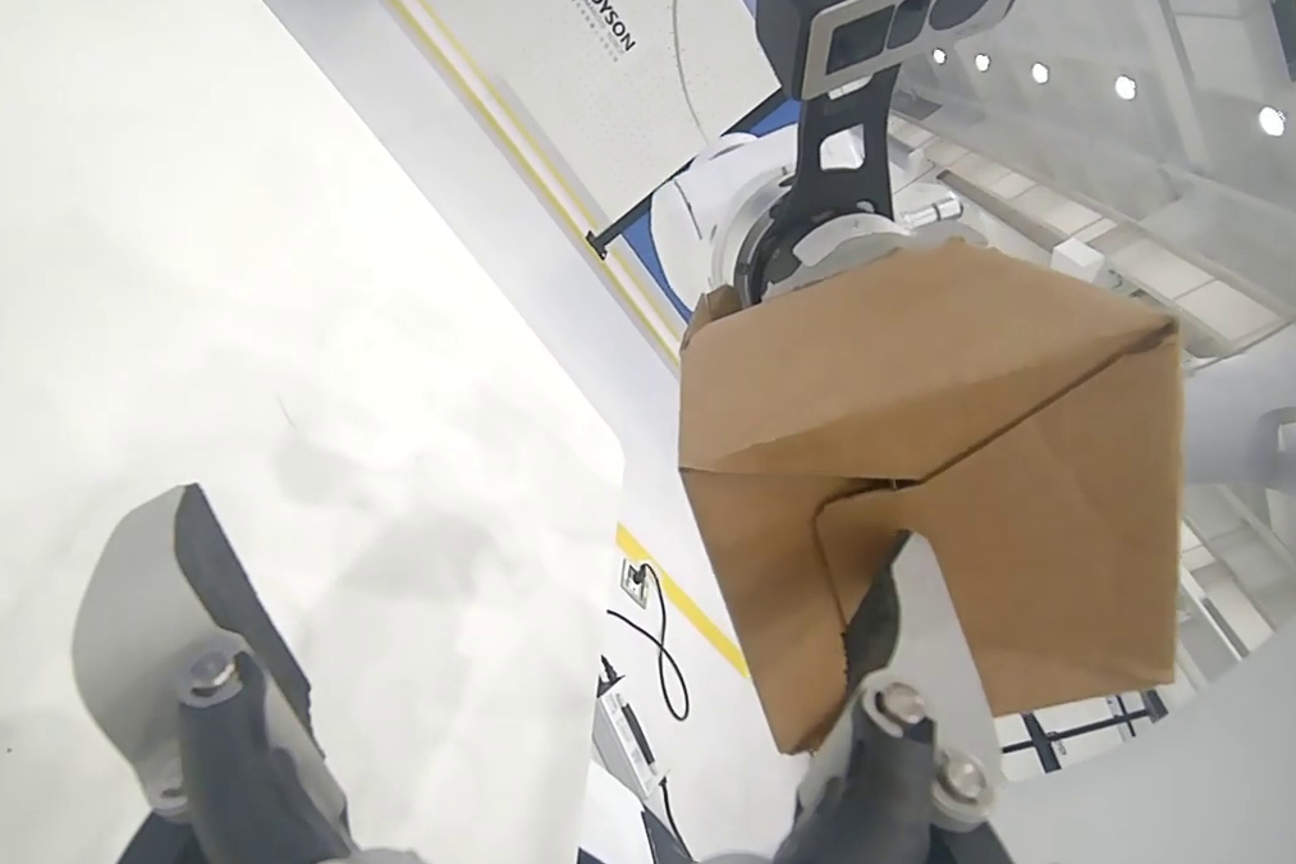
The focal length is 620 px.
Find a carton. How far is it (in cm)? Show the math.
Position in the image: (971, 458)
Edge pixels: (699, 526), (1181, 442)
Apparent span = sqrt((1181 - 699)^2 + (526 - 442)^2) = 489 px
Physical span ≈ 8.2 cm
Distance from the camera = focal length * physical span / apparent span = 620 * 8.2 / 489 = 10.4 cm
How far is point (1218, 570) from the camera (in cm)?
378.8
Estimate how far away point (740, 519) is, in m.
0.115
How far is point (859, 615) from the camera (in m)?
0.108
